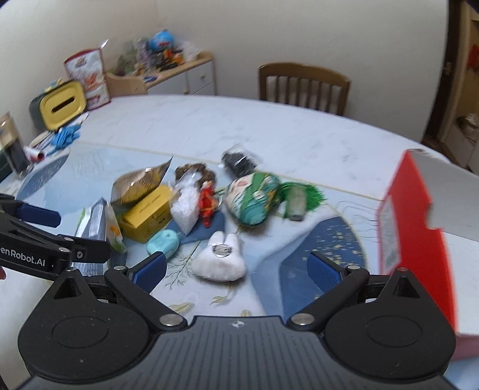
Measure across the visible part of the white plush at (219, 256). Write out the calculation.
Actual size ≈ 4.4 cm
Opposite edges: (199, 253), (244, 260)
Apparent size = √((244 - 199)² + (260 - 253)²) = 46 px
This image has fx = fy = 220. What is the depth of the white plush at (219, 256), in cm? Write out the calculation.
Distance = focal length × actual size / apparent size = 220 × 4.4 / 46 = 21.0 cm
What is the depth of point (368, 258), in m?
0.225
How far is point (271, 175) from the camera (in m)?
0.274
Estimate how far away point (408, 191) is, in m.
0.183
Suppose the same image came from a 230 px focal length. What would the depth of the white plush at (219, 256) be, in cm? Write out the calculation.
Distance = focal length × actual size / apparent size = 230 × 4.4 / 46 = 22.0 cm
